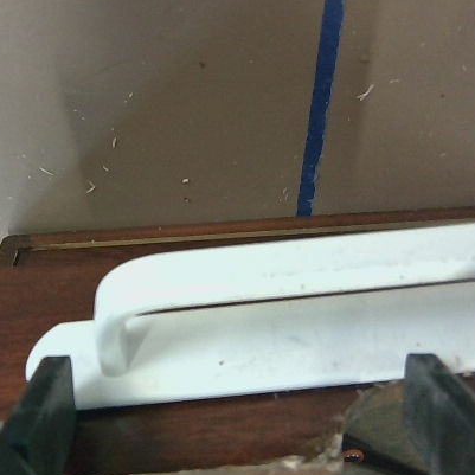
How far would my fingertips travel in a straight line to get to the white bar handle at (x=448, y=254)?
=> It measures 6.7 cm.
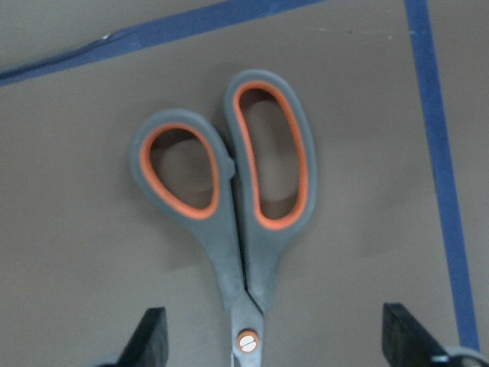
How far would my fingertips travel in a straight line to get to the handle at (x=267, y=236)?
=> It measures 3.5 cm.
